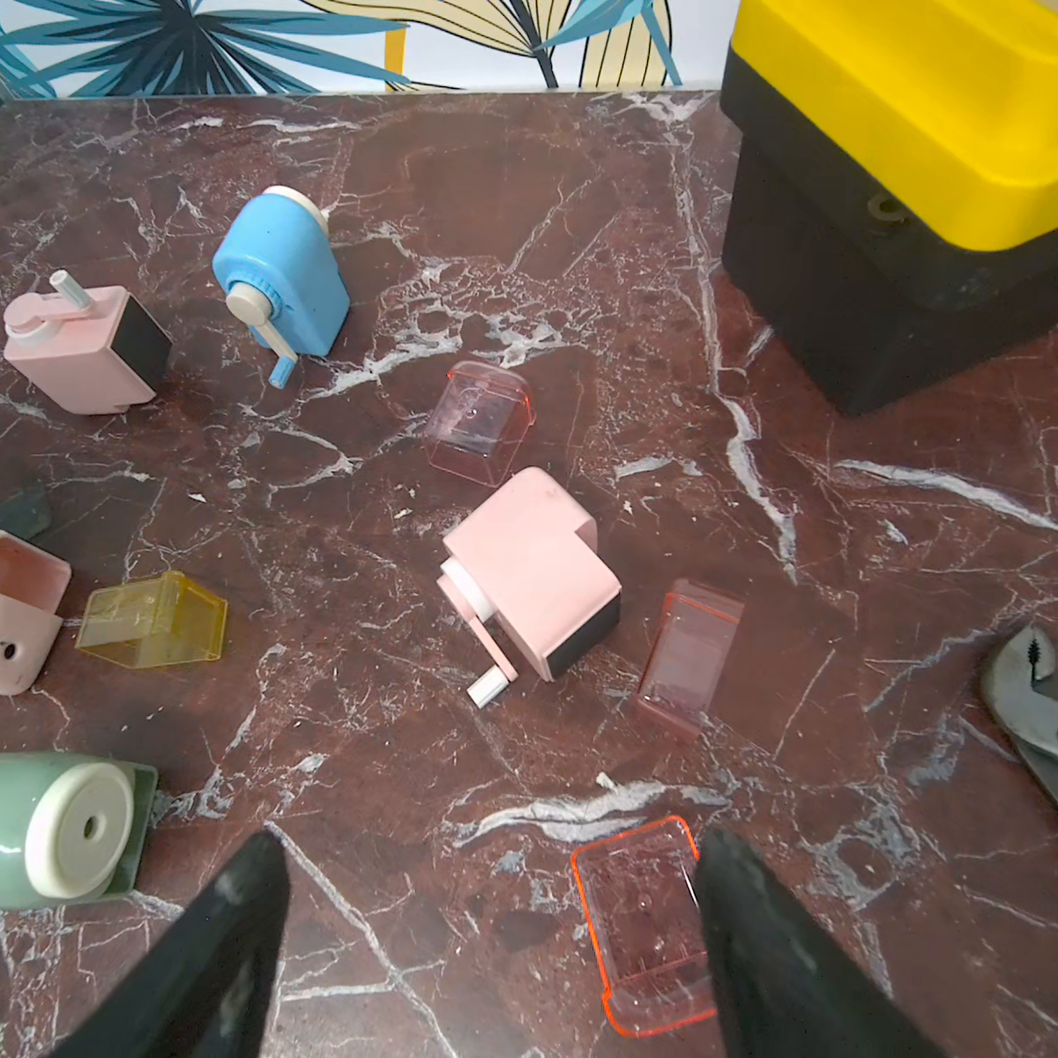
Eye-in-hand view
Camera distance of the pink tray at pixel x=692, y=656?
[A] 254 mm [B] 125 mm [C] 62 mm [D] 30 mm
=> A
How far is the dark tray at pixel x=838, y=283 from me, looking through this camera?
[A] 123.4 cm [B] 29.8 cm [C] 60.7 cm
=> B
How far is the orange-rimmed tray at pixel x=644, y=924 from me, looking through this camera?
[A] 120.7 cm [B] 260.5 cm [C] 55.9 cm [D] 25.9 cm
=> D
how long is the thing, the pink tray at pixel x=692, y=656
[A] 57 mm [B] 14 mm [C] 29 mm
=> A
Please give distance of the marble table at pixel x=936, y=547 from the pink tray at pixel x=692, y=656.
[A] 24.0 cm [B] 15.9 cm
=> B
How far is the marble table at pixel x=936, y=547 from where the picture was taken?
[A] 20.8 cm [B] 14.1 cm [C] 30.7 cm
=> C
